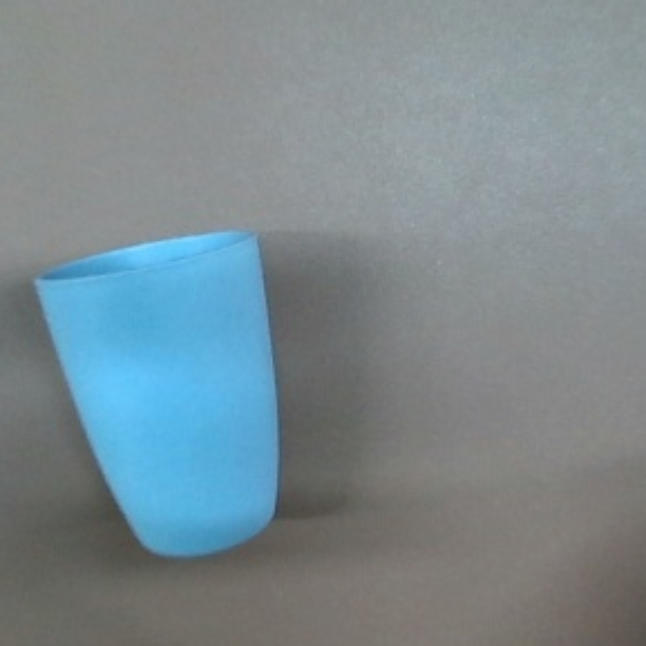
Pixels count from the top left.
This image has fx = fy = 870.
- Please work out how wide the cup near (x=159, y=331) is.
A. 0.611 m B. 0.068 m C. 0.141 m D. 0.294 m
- B
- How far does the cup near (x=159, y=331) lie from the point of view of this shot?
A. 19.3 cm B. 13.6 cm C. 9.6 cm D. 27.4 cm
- D
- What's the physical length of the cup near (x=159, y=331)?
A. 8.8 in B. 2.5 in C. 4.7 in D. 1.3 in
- C
